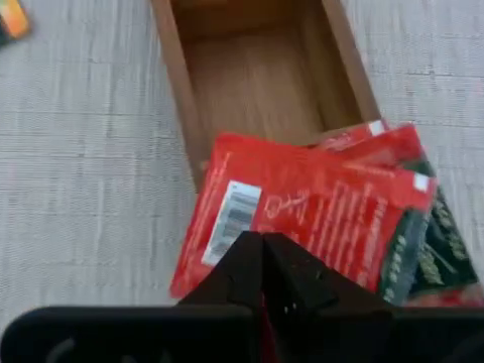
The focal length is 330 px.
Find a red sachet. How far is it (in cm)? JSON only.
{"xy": [351, 210], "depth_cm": 9.6}
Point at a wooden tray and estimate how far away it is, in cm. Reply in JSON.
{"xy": [268, 77], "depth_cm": 18.0}
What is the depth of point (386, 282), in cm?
9.1
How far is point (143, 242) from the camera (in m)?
0.164
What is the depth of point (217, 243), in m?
0.100
